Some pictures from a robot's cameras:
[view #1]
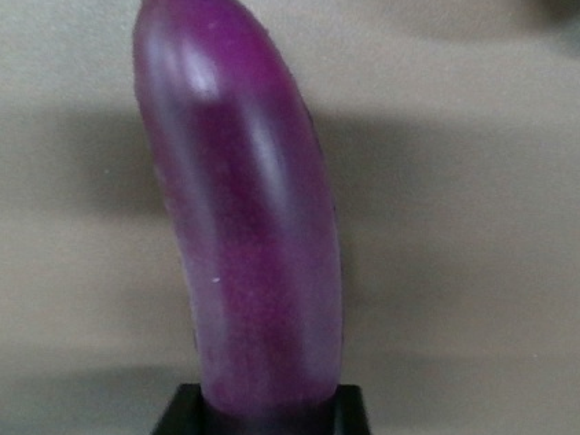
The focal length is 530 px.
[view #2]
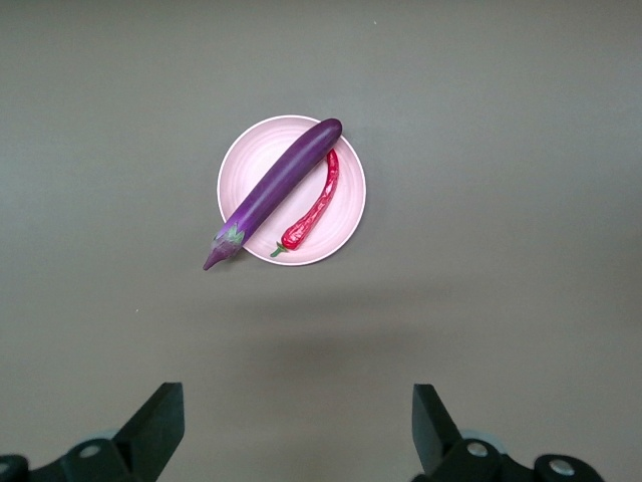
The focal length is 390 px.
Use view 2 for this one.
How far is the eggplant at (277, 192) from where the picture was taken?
Around 471 millimetres.
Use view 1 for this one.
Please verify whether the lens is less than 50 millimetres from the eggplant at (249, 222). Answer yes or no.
No.
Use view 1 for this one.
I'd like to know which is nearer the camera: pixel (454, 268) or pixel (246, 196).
Pixel (246, 196), I think.
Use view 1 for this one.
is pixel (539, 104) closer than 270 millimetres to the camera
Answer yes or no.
Yes.
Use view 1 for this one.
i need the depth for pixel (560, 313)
Looks like 180 millimetres.
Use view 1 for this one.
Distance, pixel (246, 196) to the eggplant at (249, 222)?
About 6 millimetres.
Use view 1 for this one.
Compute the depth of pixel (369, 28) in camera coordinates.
About 143 millimetres.
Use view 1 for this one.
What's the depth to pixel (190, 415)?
Its depth is about 144 millimetres.
